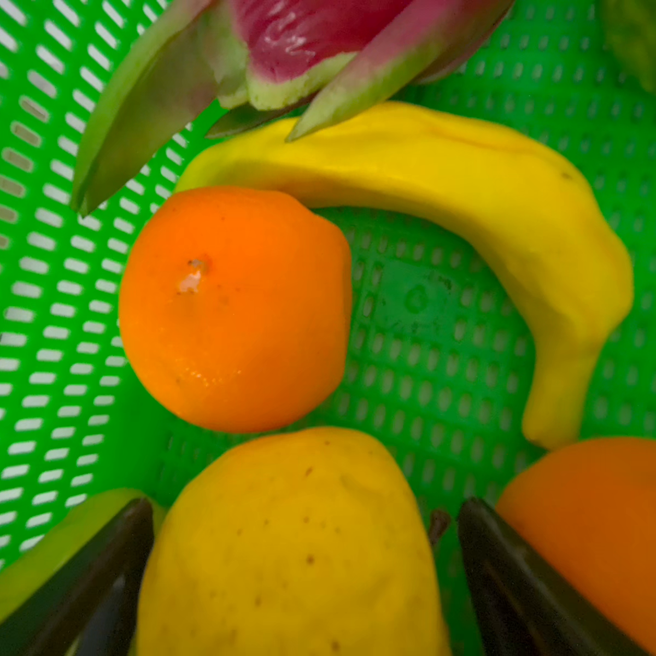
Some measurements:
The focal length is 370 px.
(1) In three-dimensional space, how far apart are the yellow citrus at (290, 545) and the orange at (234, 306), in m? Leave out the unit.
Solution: 0.051
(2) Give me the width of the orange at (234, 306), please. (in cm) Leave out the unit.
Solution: 6.6
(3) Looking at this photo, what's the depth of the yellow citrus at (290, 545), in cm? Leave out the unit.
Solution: 6.8
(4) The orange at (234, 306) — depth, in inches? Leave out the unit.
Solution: 3.6
